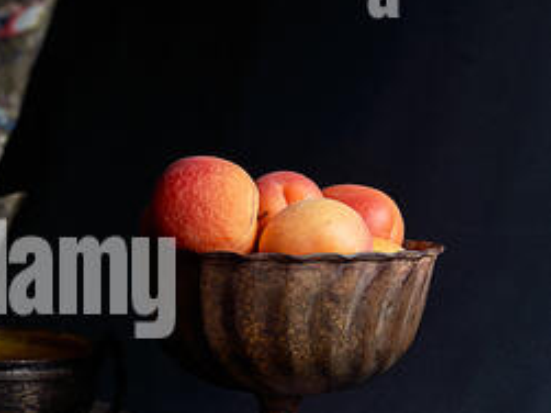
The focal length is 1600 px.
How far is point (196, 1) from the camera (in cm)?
123.8
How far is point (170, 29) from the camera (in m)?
1.26
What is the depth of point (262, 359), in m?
0.79
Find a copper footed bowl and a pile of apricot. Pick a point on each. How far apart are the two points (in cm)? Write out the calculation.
Copper footed bowl: at (293, 356), depth ≈ 78.8 cm
Pile of apricot: at (268, 211), depth ≈ 81.6 cm
Difference across the image ≈ 7.3 cm
Depth difference = 81.6 - 78.8 = 2.8 cm
Total distance = sqrt(difference across the image^2 + depth difference^2) = sqrt(7.3^2 + 2.8^2) = 7.8 cm
